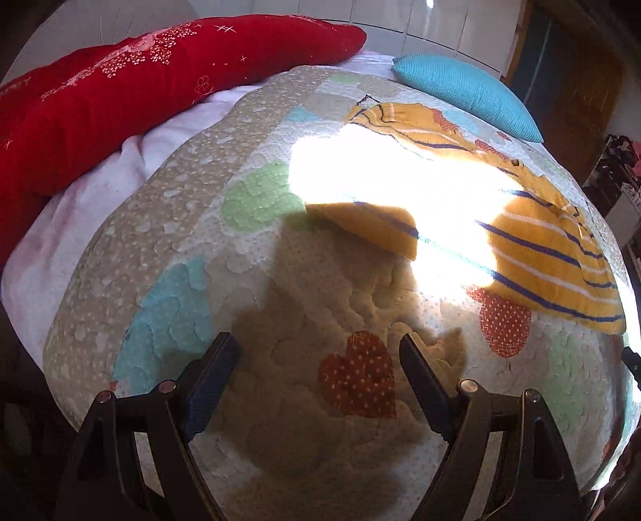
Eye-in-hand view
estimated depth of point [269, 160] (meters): 0.211
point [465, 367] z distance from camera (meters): 0.119
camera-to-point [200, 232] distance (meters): 0.154
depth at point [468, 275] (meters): 0.156
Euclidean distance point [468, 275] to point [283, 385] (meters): 0.144
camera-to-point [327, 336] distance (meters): 0.124
